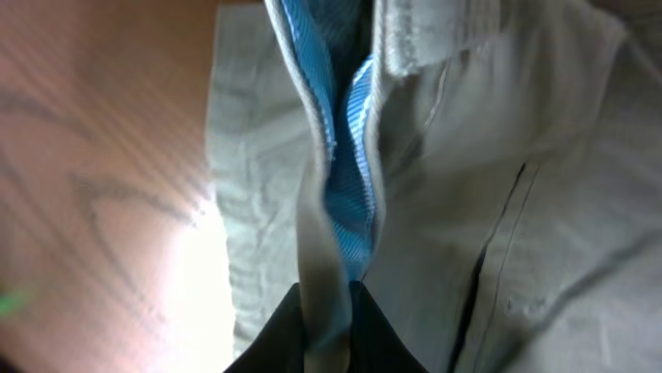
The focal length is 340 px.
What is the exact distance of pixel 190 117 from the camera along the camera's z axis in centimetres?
19.7

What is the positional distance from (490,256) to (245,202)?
0.147 metres

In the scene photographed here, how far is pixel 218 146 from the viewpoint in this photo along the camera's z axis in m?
0.198

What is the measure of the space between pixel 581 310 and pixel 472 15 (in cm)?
17.2

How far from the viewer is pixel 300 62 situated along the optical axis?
0.161 m

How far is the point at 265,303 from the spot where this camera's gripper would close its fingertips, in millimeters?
129

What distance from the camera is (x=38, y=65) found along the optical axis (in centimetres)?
20.4

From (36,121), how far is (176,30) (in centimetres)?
11.2

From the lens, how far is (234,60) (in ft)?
0.616

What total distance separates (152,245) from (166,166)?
0.053 metres

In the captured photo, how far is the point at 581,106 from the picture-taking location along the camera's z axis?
0.171 meters

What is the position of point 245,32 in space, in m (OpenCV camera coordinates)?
(-0.045, -0.084, 0.184)

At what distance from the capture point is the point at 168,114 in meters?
0.199

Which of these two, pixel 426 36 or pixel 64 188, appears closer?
pixel 426 36

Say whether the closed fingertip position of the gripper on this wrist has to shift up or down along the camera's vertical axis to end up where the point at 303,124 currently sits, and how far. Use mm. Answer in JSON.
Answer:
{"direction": "up", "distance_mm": 69}

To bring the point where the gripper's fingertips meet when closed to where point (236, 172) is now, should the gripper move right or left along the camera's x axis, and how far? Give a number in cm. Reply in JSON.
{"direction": "left", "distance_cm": 5.4}

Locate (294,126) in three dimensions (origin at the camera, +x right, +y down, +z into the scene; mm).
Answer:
(-19, -33, 190)

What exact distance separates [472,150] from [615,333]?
0.129 m

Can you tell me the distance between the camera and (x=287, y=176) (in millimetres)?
196

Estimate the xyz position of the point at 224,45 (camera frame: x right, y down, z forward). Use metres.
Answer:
(-0.058, -0.078, 0.187)

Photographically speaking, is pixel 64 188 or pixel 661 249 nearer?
pixel 661 249

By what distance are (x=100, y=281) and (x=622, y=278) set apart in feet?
1.038

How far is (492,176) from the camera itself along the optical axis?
0.187 metres

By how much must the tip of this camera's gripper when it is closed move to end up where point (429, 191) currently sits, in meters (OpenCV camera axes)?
(0.058, -0.031, 0.096)
